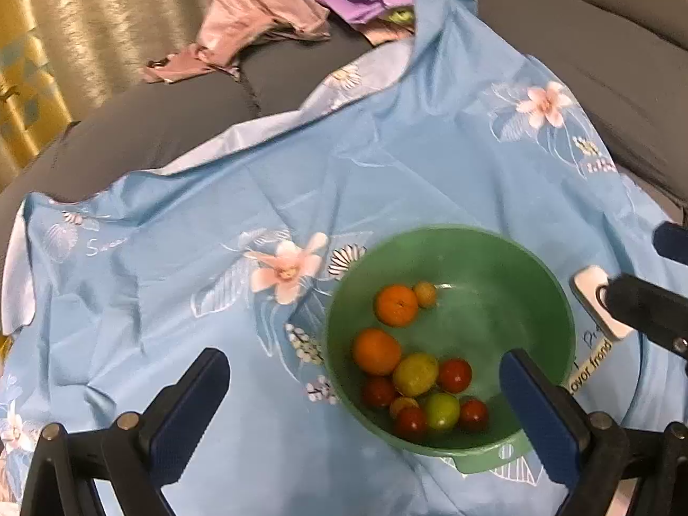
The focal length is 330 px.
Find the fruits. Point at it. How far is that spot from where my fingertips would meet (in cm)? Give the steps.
Where the fingertips would meet: pixel (367, 343), depth ≈ 13.1 cm
Fruits: pixel (413, 379), depth ≈ 26.0 cm
Ahead = object depth - fingertip depth = 26.0 - 13.1 = 12.9 cm
Right of the fingertips ≈ 3.8 cm
Down from the fingertips ≈ 6.7 cm
Total distance = √(ahead² + right² + down²) = √(12.9² + 3.8² + 6.7²) = 15.0 cm
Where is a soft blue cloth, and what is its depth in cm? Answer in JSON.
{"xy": [182, 284], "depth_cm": 37.6}
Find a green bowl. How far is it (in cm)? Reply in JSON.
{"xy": [537, 273], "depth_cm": 26.3}
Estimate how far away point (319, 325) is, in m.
0.322
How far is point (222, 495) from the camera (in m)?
0.225
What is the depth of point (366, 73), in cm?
53.9
